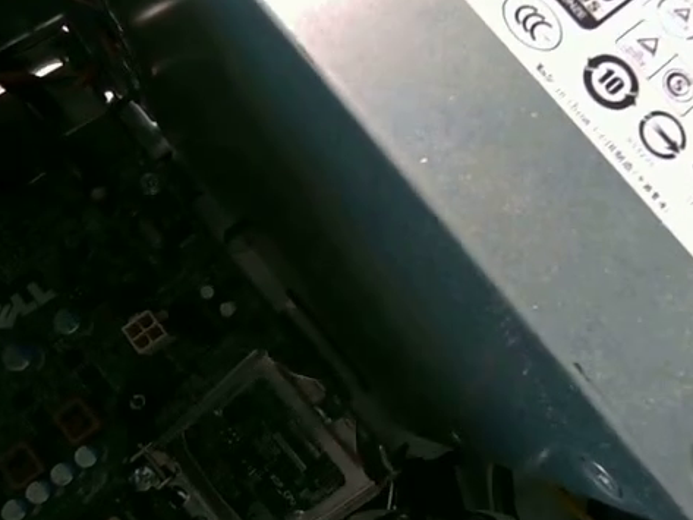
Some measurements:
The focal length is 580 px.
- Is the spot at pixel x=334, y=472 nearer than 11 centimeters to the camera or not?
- no
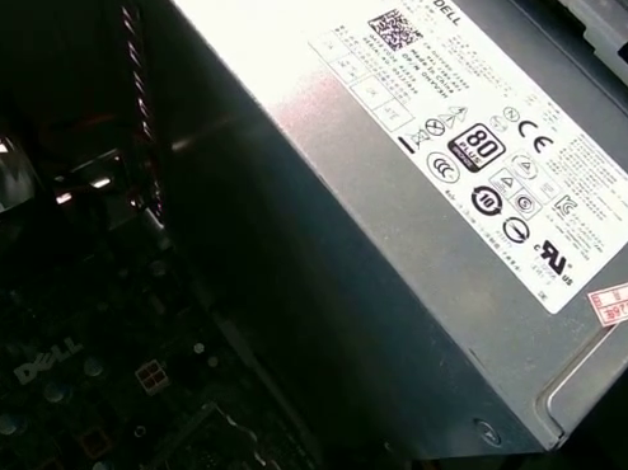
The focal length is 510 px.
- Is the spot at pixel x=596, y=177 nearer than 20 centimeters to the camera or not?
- yes
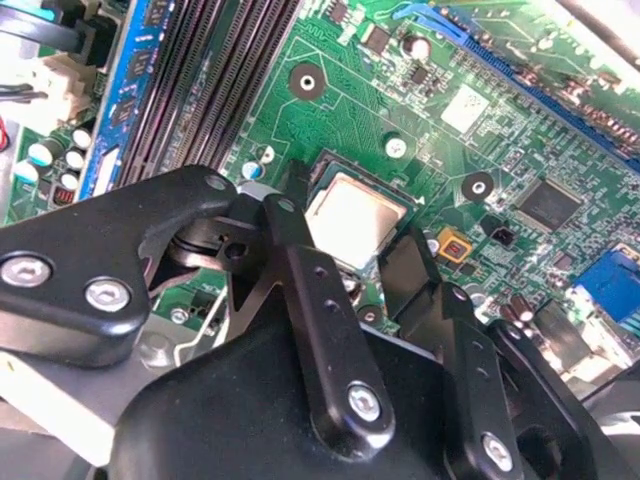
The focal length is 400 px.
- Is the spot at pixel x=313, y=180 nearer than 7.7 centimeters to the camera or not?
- no
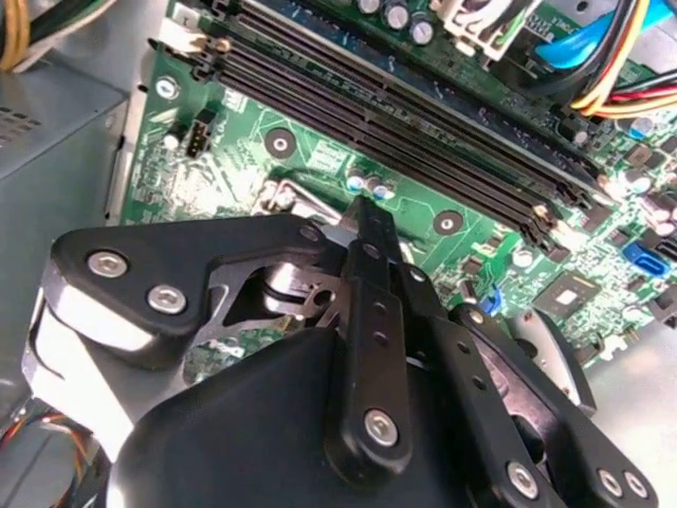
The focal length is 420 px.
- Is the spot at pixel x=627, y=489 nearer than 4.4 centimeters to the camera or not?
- no
